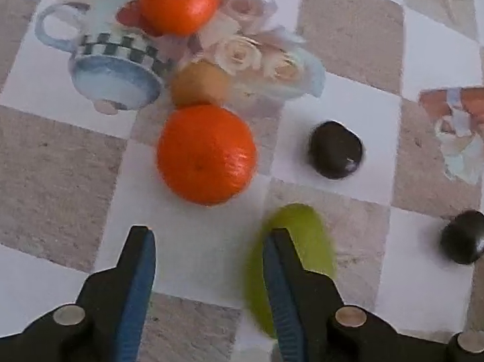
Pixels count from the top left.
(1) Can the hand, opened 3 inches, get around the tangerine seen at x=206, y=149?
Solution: Yes
